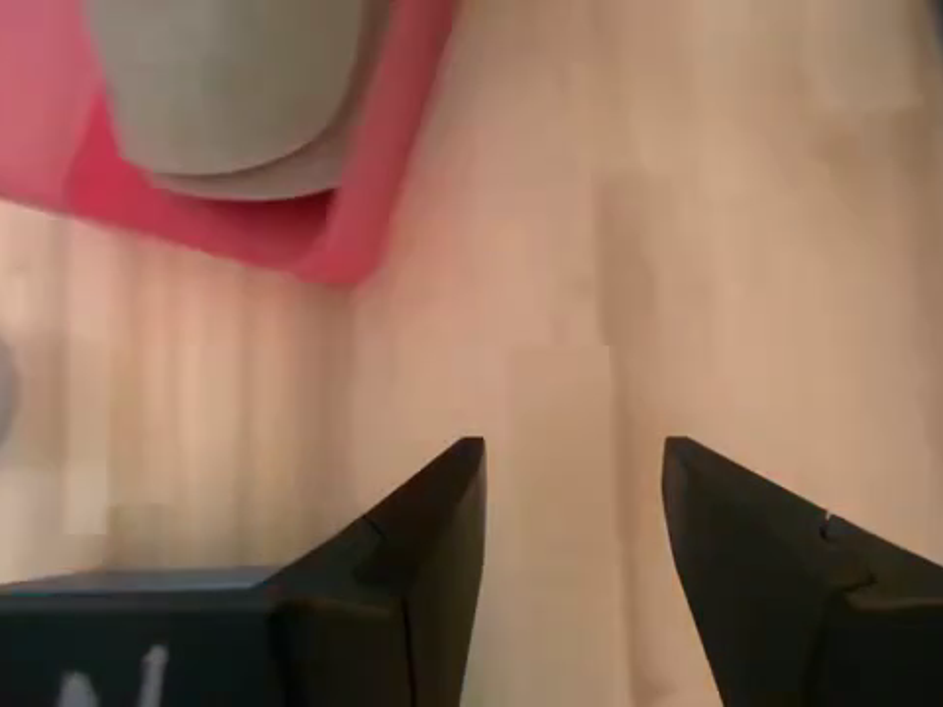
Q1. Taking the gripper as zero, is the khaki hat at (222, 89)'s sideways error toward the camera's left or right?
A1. Left.

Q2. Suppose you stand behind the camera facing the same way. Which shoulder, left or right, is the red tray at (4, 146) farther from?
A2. Right.

